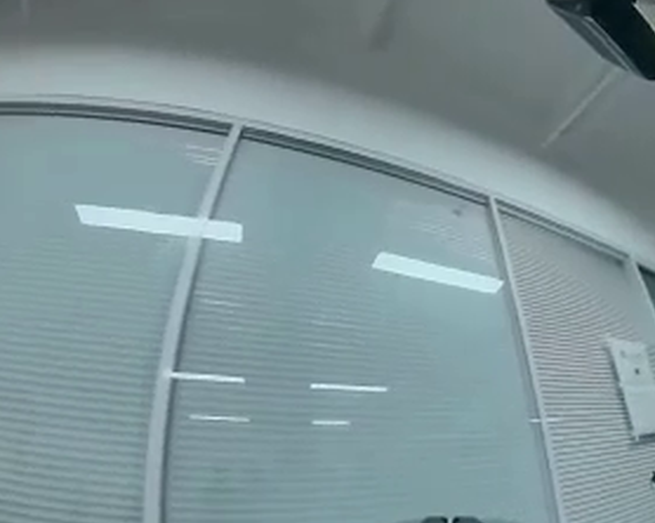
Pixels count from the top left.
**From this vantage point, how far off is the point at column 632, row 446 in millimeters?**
940 mm.

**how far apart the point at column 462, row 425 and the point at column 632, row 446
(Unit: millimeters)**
859 mm.

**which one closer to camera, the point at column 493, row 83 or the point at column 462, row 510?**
The point at column 462, row 510.

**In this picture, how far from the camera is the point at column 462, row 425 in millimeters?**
905 mm.

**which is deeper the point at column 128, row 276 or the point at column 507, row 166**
The point at column 507, row 166.

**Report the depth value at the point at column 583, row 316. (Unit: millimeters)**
1307 mm.

